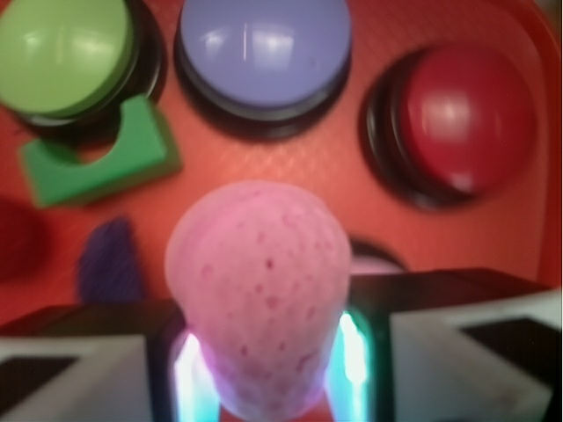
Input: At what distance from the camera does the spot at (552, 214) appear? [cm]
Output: Approx. 15.8 cm.
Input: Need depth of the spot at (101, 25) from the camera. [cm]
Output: Approx. 11.0 cm.
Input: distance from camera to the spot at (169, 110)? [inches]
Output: Approx. 5.7 in.
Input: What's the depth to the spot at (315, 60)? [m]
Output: Approx. 0.116 m.
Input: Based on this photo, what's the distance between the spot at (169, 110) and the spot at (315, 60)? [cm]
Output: Approx. 7.5 cm.
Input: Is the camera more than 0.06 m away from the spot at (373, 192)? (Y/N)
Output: Y.
